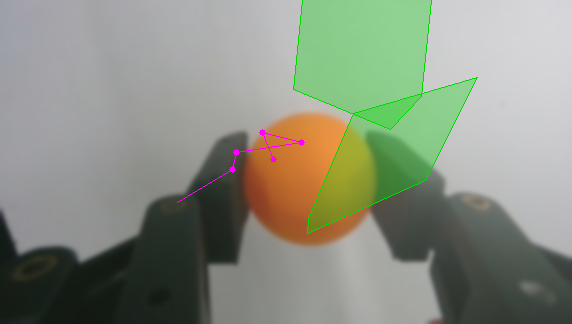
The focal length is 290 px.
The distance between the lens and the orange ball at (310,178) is 3.4 in.
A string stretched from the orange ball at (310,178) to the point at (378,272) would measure 4.4 in.
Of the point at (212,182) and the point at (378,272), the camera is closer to the point at (212,182).
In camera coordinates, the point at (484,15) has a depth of 6.5 in.
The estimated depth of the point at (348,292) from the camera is 6.7 in.
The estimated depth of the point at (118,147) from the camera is 6.6 in.
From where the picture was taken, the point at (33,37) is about 6.5 in away.
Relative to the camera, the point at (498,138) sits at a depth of 6.6 in.
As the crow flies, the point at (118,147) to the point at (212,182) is 4.7 in.
